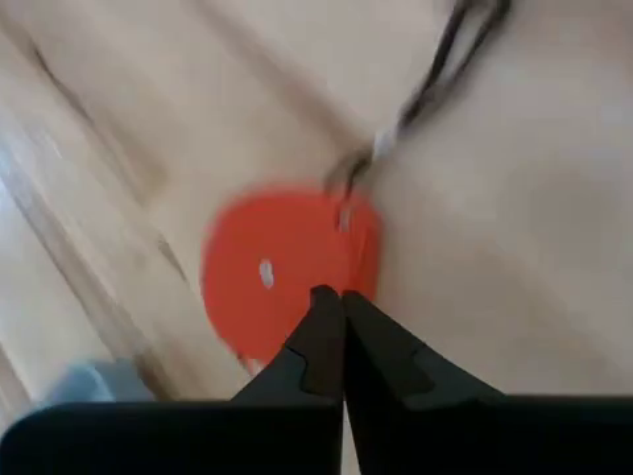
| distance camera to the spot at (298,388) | 6.1 cm |
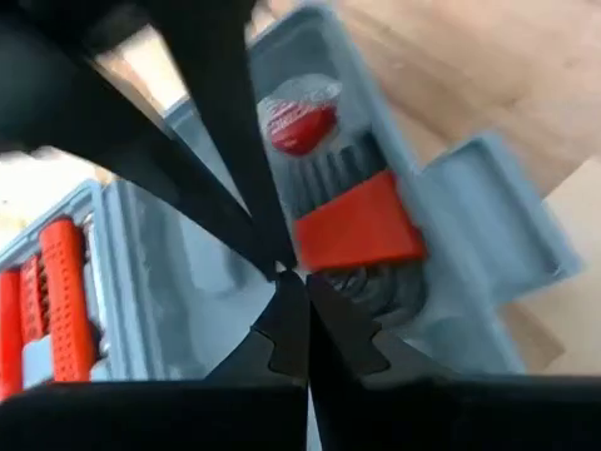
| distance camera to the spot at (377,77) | 15.6 cm |
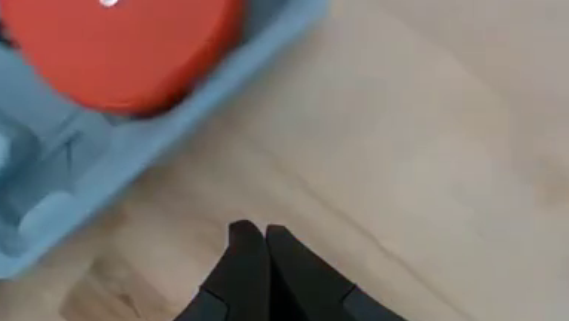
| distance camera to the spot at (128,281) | 14.2 cm |
